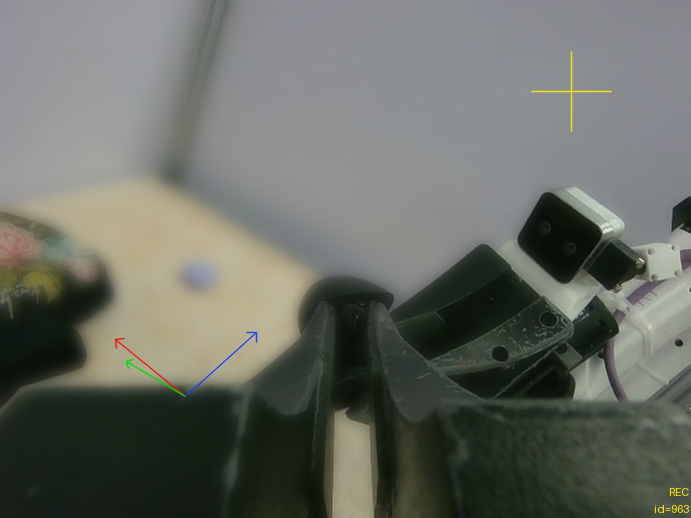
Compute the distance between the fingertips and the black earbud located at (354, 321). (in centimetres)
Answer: 0.7 cm
